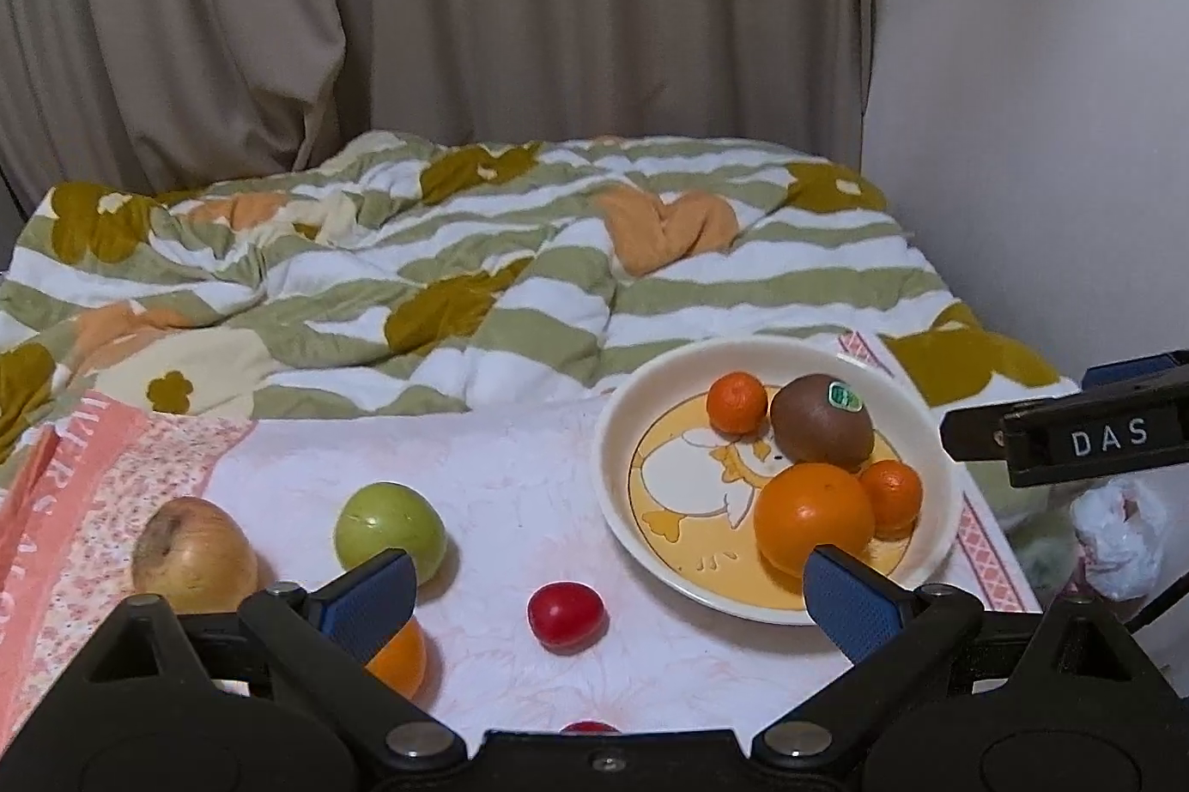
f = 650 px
Input: Which way should I slide the crop box to centre the yellow-red apple, left or right? Answer in JSON.
Output: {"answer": "left"}
Input: If the red tomato at [567, 613] tows the yellow-red apple behind it, which way is the pair heading in the image, right or left? Answer in JSON.
Output: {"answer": "right"}
